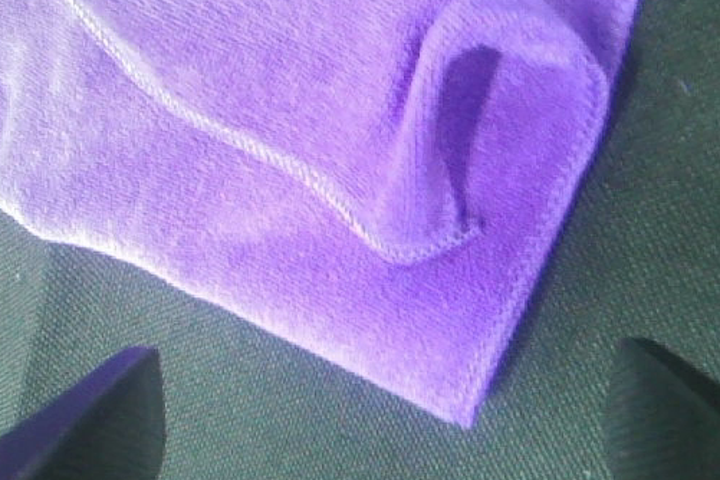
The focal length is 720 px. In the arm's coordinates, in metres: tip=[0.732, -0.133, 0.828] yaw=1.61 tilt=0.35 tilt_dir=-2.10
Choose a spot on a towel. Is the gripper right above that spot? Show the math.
Towel: at (315, 105)
Going straight down, the gripper lands at: (464, 268)
Gap right in the picture ≈ -0.043 m
Gap up in the picture ≈ 0.045 m
Picture right, in the arm's axes = (cos(yaw), sin(yaw)) = (cos(1.61), sin(1.61)) = (-0.039, 0.999)
Picture up, in the arm's axes = (-sin(yaw), cos(yaw)) = (-0.999, -0.039)
Move = gap right × picture right + gap up × picture up = -0.043 × (-0.039, 0.999) + 0.045 × (-0.999, -0.039) = (-0.043, -0.045) m
Target = tip + move = (0.732, -0.133) + (-0.043, -0.045) = (0.689, -0.178) m
Distance to move = √((-0.043)² + (-0.045)²) = 0.062 m
Lined up (within 0.02 m)? 0.062 ≥ 0.02, so no
